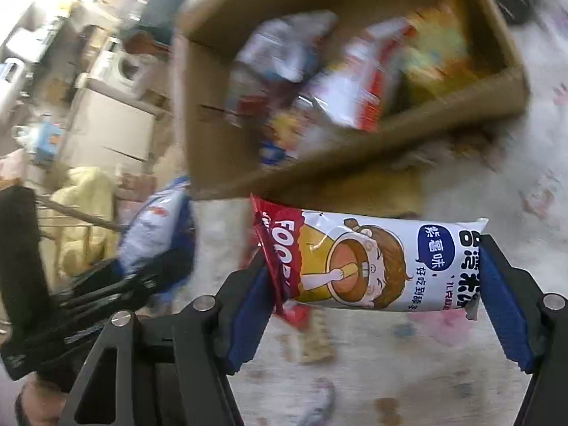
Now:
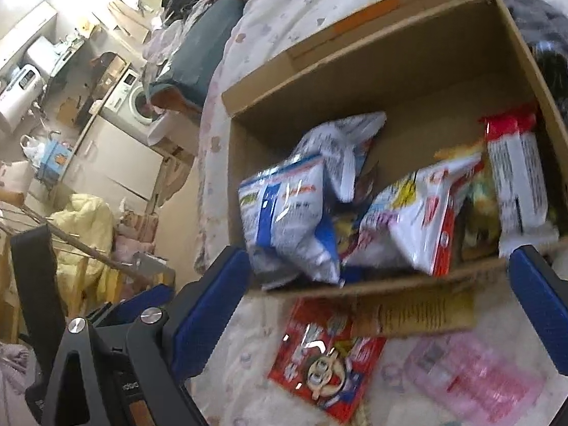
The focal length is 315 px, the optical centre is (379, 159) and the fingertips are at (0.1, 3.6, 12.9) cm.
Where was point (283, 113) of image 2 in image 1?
[231, 22]
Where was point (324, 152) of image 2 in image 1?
[268, 41]
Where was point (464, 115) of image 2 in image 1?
out of view
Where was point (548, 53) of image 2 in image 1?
out of view
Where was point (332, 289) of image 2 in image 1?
[274, 170]
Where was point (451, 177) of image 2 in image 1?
[378, 42]
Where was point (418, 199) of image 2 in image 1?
[347, 67]
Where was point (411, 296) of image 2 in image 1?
[354, 183]
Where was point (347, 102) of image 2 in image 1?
[293, 5]
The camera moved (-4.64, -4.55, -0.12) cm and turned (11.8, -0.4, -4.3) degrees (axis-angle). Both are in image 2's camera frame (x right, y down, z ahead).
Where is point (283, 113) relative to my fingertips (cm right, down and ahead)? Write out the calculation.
Same point in image 1: (231, 22)
Lens distortion: too large to triangulate
Depth by eye ~ 30.8 cm
Right of the camera ~ -9.8 cm
Down from the camera ~ -4.7 cm
From the fingertips = (right, down, depth) - fingertips = (-9.8, -4.7, 30.8) - (0.1, 3.6, 12.9) = (-9.9, -8.3, 17.9) cm
If I closed now, would that point be between the fingertips? no
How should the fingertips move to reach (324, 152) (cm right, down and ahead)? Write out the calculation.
Same point in image 1: (268, 41)
Lens distortion: too large to triangulate
Depth by eye ~ 26.3 cm
Right of the camera = (x - centre x) * depth / focal length = (324 - 379) * 26.3 / 315 = -4.6 cm
Down from the camera = (y - centre y) * depth / focal length = (152 - 159) * 26.3 / 315 = -0.6 cm
From the fingertips = (right, down, depth) - fingertips = (-4.6, -0.6, 26.3) - (0.1, 3.6, 12.9) = (-4.7, -4.2, 13.4) cm
If I closed now, would that point be between the fingertips? no
